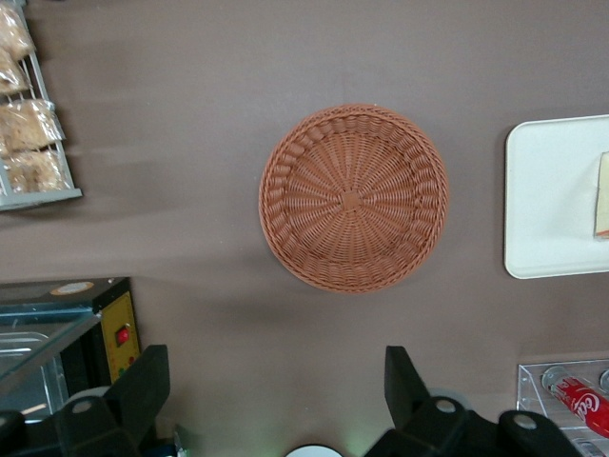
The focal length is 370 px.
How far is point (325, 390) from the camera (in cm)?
69.0
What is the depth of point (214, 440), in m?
0.709
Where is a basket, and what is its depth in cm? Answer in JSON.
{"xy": [354, 186], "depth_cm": 60.8}
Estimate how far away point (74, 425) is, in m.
0.097
